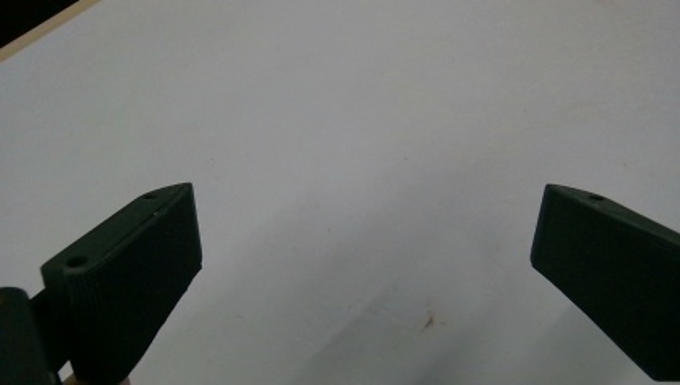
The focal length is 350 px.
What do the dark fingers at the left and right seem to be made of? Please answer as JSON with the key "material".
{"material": "plastic"}
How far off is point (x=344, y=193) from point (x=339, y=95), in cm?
Roughly 6 cm.
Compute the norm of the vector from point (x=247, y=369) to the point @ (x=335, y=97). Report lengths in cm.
Roughly 14 cm.
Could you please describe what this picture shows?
The picture shows two dark gripper fingers held open over a plain, pale surface with a few small marks on it.
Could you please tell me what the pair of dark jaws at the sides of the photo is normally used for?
Gripping and picking up objects.
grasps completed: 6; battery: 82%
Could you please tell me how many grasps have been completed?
6 grasps have been completed.
